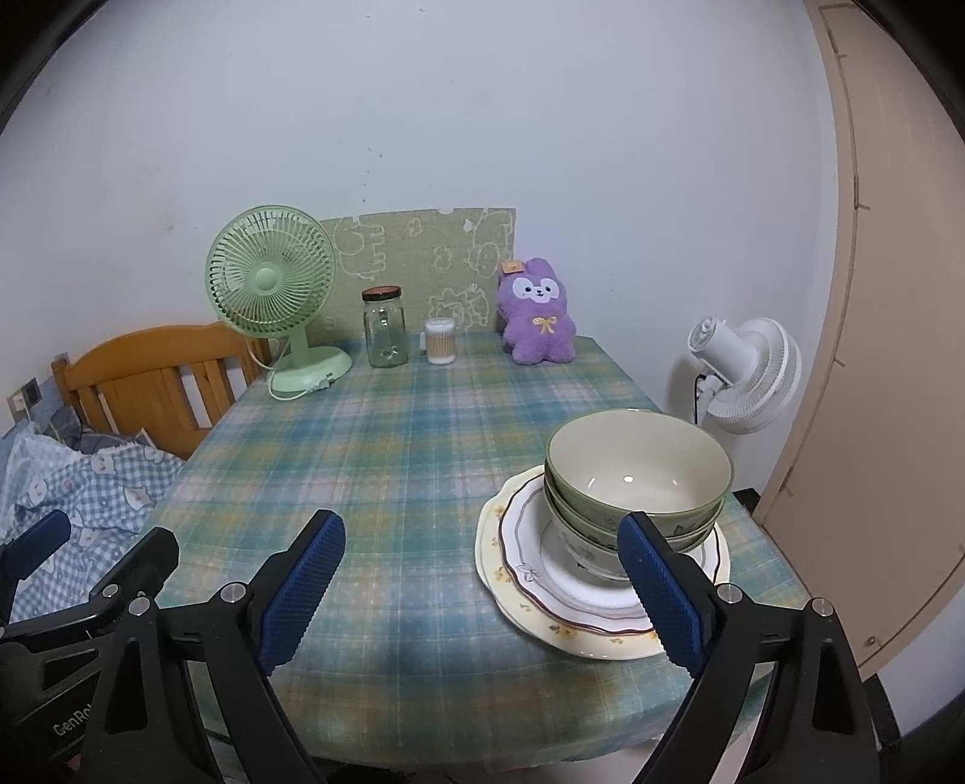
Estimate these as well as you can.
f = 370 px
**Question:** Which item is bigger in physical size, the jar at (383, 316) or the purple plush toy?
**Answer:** purple plush toy

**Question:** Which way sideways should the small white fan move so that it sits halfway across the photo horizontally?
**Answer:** left

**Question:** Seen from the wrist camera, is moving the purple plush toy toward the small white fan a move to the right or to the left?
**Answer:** right

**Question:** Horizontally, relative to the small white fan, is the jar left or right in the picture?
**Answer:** left

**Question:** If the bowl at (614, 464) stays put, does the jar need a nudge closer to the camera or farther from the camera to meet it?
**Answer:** closer

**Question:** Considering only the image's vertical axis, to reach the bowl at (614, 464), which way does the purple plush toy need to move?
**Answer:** down

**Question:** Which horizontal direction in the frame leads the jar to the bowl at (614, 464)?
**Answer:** right

